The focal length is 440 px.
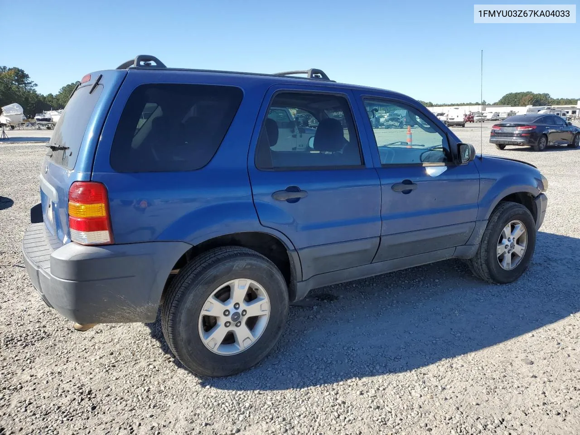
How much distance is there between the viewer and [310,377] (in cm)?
284

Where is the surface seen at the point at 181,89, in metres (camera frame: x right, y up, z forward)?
(-0.67, 0.79, 2.70)

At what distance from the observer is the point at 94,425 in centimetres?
239

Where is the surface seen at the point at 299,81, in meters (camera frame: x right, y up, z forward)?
(0.07, 1.00, 3.20)

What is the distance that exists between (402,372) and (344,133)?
1.77 m

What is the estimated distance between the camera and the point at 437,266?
192 inches

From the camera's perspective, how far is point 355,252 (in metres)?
3.35

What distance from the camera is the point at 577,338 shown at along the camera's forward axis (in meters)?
3.31

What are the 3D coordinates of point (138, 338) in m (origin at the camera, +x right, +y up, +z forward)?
(-1.15, -0.92, 3.31)

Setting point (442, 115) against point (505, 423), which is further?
point (442, 115)

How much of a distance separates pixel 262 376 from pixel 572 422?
1811mm

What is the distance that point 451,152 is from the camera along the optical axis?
3895 millimetres

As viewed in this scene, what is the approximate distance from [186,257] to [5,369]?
142 centimetres

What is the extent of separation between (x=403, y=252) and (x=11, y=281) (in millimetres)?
3834

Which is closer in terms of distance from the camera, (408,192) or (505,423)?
(505,423)

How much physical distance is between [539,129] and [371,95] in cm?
1633

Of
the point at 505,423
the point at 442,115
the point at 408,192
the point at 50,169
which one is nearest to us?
the point at 505,423

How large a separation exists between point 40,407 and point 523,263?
4.31 m

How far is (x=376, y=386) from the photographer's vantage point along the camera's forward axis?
275 cm

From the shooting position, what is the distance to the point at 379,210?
3.40 m

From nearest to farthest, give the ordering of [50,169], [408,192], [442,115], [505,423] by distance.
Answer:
[505,423] → [50,169] → [408,192] → [442,115]

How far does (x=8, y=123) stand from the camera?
39312mm

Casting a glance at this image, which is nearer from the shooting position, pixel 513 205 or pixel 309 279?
pixel 309 279
